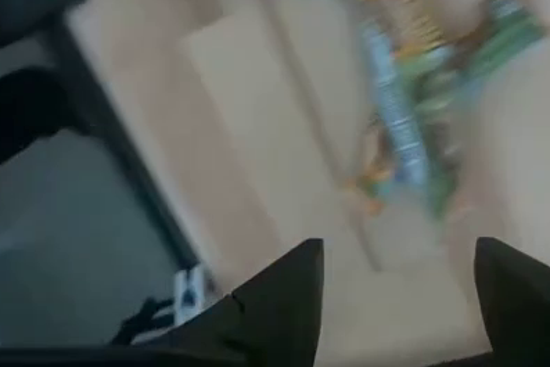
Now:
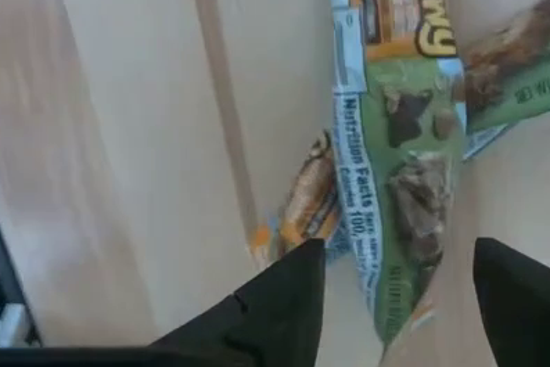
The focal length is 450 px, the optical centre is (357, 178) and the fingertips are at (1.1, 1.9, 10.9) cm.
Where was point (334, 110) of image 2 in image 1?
[378, 93]
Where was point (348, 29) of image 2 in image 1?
[379, 46]
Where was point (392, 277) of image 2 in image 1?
[434, 178]
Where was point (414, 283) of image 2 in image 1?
[448, 180]
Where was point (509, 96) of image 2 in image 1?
[476, 61]
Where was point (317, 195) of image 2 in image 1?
[380, 143]
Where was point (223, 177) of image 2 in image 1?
[314, 150]
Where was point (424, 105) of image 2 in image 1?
[430, 78]
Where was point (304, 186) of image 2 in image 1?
[370, 140]
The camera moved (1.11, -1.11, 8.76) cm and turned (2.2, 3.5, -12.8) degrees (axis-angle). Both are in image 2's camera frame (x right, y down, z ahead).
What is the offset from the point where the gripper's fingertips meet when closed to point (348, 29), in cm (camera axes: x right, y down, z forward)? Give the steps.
Match in image 1: (379, 46)
Lens distortion: small
Without the rotation = (379, 46) rotated by (-2.2, -3.5, 12.8) degrees = (378, 70)
Disparity in y = 70 - 29 = 41 px
Pixels from centre = 70 - 178 = -108 px
Depth = (focal length * move down - pixels from centre * move ahead) / disparity = (450 * (-1.11) - (-108) * 8.76) / 41 = (-499.5 - (-946.08)) / 41 = 446.58 / 41 = 10.9 cm
Right of the camera = (x - centre x) * depth / focal length = (348 - 357) * 10.9 / 450 = -0.2 cm
Down from the camera = (y - centre y) * depth / focal length = (29 - 178) * 10.9 / 450 = -3.6 cm
From the fingertips = (right, down, depth) - fingertips = (-0.2, -3.6, 10.9) - (1.1, 1.9, 10.9) = (-1.3, -5.5, 0.0) cm
Between the fingers? no
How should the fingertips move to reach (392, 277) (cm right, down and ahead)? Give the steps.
Match in image 1: (434, 178)
Lens distortion: small
Without the rotation = (434, 178) rotated by (-2.2, -3.5, 12.8) degrees = (402, 209)
Disparity in y = 209 - 277 = -68 px
Pixels from centre = 209 - 178 = 31 px
Depth = (focal length * move down - pixels from centre * move ahead) / disparity = (450 * (-1.11) - 31 * 8.76) / (-68) = (-499.5 - 271.56) / (-68) = -771.06 / (-68) = 11.3 cm
Right of the camera = (x - centre x) * depth / focal length = (392 - 357) * 11.3 / 450 = 0.9 cm
Down from the camera = (y - centre y) * depth / focal length = (277 - 178) * 11.3 / 450 = 2.5 cm
From the fingertips = (right, down, depth) - fingertips = (0.9, 2.5, 11.3) - (1.1, 1.9, 10.9) = (-0.2, 0.6, 0.4) cm
Between the fingers? yes
